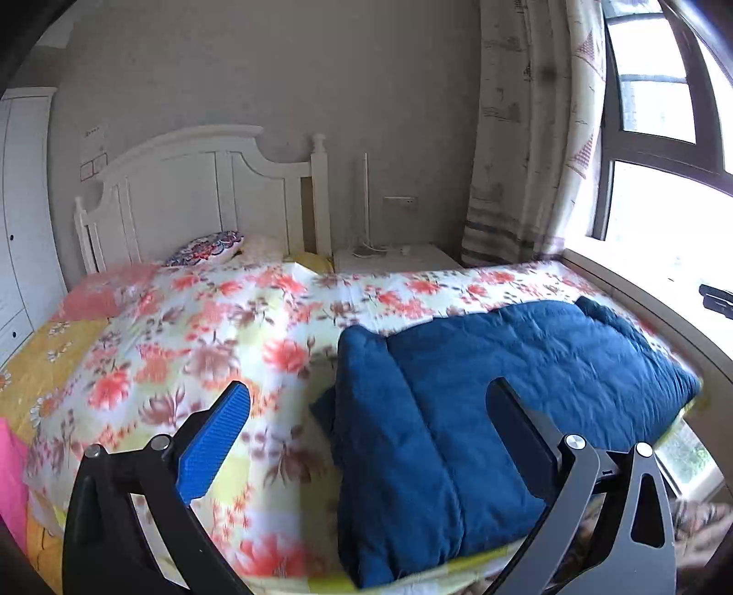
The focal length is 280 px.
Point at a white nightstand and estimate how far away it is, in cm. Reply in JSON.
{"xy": [403, 259], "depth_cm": 121.8}
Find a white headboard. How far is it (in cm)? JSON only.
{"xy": [187, 184], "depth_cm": 106.4}
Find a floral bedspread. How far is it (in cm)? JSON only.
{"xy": [207, 327], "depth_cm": 37.8}
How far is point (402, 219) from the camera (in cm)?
135.7
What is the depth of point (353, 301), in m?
0.559
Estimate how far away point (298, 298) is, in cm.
56.1
